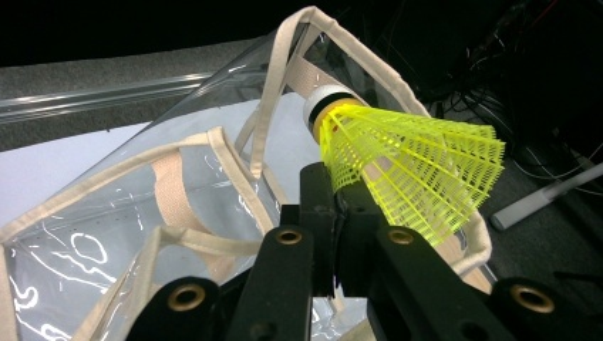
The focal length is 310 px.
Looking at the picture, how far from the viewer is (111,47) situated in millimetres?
1009

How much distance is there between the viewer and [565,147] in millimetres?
1501

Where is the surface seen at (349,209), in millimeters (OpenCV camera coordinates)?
(12, 10, 79)

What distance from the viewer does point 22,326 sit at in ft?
0.76

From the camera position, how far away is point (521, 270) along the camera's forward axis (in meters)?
1.14

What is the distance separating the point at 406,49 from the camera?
1469 mm

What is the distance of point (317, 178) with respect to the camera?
0.320ft

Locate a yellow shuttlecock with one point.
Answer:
[397,161]

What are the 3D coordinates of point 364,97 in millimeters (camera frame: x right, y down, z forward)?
(46, -52, 221)

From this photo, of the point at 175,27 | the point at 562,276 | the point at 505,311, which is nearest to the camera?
the point at 505,311

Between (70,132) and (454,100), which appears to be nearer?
(70,132)

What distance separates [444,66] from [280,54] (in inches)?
54.86

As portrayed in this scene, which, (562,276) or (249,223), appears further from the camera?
(562,276)

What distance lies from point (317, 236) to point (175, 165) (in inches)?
6.91

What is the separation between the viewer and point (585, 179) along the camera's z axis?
118.2 centimetres

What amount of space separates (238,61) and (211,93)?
0.100 feet

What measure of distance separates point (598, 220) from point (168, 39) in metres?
1.92

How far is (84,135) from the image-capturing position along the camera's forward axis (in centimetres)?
32.4
